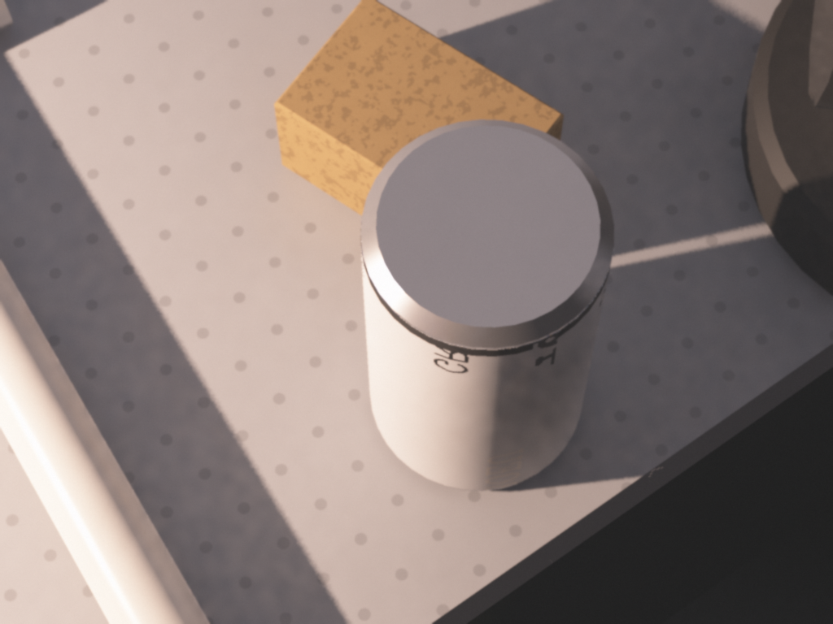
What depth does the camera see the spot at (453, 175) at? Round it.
around 53 centimeters

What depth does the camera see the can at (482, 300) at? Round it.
around 52 centimeters

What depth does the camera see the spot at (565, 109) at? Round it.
around 68 centimeters

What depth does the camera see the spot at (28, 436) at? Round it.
around 61 centimeters

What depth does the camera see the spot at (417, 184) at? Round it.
around 53 centimeters

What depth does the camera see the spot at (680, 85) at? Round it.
around 68 centimeters

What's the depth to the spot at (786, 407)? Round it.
around 46 centimeters

